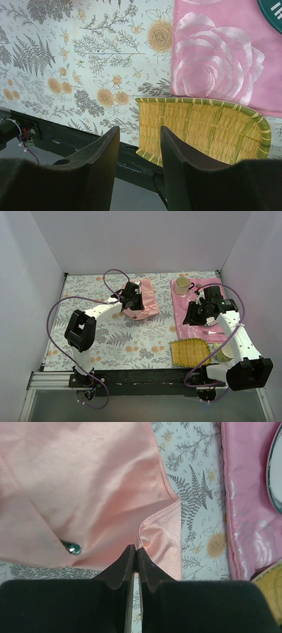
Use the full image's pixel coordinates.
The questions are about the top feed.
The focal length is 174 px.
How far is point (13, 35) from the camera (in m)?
0.400
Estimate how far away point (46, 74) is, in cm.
41.4
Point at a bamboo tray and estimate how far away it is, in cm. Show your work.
Pixel: (203, 131)
Endpoints: (139, 132), (270, 132)
Span in pixels = 270 − 139 = 131 px
Actual span ≈ 20.8 cm
Distance from the camera = focal length × actual span / span in pixels = 174 × 20.8 / 131 = 27.6 cm
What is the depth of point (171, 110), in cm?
29.6
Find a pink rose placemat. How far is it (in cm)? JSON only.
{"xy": [220, 61], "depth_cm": 24.2}
